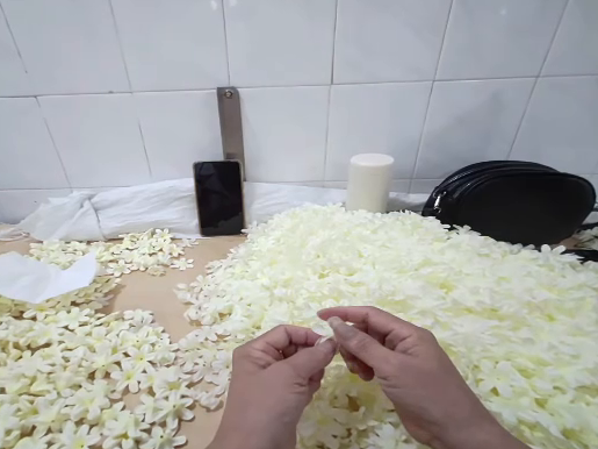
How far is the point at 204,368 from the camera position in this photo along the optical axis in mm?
344

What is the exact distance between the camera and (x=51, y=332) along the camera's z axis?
347mm

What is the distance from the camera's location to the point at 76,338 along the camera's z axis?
0.348 m

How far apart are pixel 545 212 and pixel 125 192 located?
63.5 centimetres

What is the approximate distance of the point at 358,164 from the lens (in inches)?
21.28

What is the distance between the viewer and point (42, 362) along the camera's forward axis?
1.039ft

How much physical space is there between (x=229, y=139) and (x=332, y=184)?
0.204m

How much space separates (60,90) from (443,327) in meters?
0.647

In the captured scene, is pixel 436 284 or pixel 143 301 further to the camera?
pixel 143 301

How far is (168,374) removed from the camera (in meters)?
0.324

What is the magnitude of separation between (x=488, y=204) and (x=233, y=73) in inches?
17.17

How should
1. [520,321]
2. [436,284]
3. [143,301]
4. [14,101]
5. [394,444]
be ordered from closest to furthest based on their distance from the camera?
1. [394,444]
2. [520,321]
3. [436,284]
4. [143,301]
5. [14,101]

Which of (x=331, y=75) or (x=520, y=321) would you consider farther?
(x=331, y=75)

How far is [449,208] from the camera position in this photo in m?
0.524

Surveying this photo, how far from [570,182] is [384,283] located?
14.86 inches

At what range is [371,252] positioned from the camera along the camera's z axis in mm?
413

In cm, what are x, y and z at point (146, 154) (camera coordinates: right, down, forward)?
(-25.8, -15.6, 58.3)

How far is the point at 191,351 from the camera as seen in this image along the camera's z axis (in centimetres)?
36.2

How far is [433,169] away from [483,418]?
0.521 m

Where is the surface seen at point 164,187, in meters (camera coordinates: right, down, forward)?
(-0.227, -0.083, 0.588)

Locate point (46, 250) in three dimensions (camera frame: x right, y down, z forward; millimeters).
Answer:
(-380, 52, 506)

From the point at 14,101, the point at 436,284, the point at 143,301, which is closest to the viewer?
the point at 436,284
